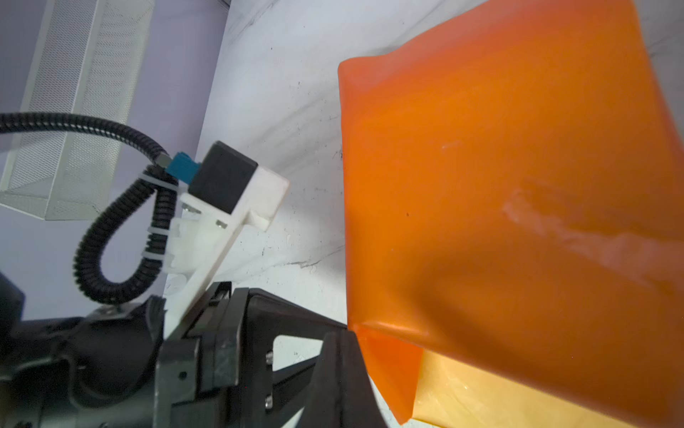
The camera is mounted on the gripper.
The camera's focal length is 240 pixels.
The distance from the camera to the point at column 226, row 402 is 10.9 cm.
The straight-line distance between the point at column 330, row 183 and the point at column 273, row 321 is 17.0 cm.
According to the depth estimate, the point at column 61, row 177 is 31.0 cm from the camera.
